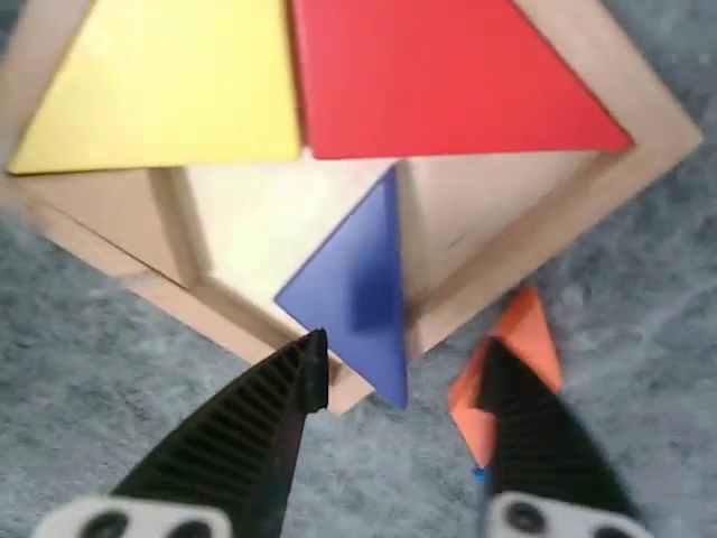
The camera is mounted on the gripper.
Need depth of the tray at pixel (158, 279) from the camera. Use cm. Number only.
13.4
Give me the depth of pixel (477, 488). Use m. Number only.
0.191
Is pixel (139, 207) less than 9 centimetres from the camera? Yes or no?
no
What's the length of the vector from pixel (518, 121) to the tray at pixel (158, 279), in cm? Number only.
9.8
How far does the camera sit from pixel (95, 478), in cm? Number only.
19.8
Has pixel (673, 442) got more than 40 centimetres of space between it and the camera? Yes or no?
no
